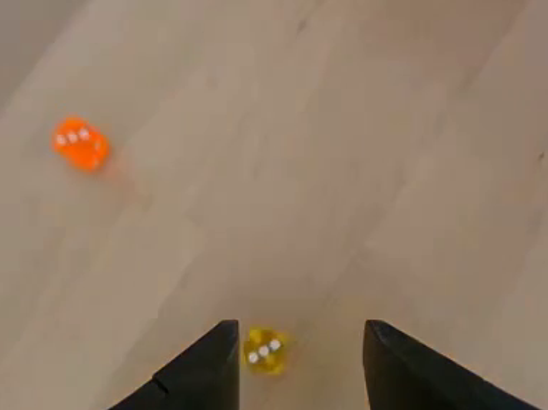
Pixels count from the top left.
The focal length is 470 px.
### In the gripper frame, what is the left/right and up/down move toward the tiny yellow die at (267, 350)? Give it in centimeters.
0.6 cm left, then 2.6 cm down.

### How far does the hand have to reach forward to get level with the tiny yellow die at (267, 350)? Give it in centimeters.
4.0 cm.

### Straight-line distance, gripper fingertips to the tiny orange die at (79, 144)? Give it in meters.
0.104 m.

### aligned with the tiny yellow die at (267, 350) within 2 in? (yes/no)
Yes.

